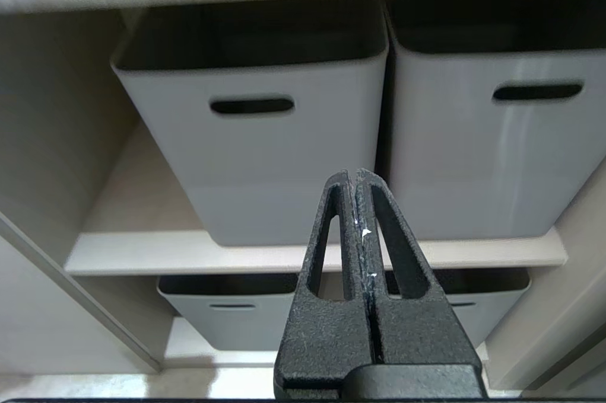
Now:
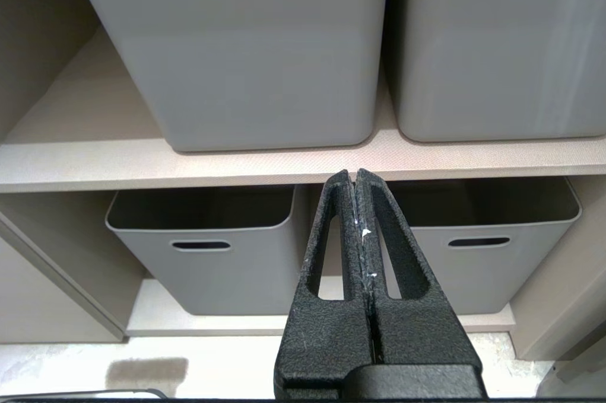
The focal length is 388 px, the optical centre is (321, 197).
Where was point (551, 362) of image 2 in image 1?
[519, 391]
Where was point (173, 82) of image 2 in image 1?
[222, 209]
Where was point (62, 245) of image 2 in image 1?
[119, 303]
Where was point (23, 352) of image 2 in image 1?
[74, 381]
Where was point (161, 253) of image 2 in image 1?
[200, 311]
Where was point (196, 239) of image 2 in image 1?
[229, 301]
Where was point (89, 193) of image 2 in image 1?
hidden
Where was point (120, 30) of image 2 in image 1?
[189, 184]
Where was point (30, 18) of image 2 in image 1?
[97, 127]
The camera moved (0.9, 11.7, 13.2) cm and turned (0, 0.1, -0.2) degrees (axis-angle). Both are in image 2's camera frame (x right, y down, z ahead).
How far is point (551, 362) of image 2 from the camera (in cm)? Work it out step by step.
Same point in image 1: (519, 391)
Lens distortion: small
With the camera's turn undone = (519, 391) rotated by (0, -0.1, 0.2) degrees = (517, 392)
Parallax in x = 517 - 551 = -34 px
Pixels from centre = 517 - 321 = 196 px
Depth = (focal length × move right - pixels from centre × move ahead) / parallax = (388 × 0.9 - 196 × 13.2) / (-34) = (349.2 - 2587.2) / (-34) = -2238 / (-34) = 65.8 cm
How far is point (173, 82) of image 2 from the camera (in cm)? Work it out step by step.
Same point in image 1: (222, 209)
Lens distortion: small
With the camera's turn undone = (222, 209) rotated by (0, -0.1, 0.2) degrees = (221, 209)
Parallax in y = 209 - 82 = 127 px
Pixels from centre = 209 - 197 = 12 px
Depth = (focal length × move down - pixels from centre × move ahead) / parallax = (388 × 11.7 - 12 × 13.2) / 127 = (4539.6 - 158.4) / 127 = 4381.2 / 127 = 34.5 cm
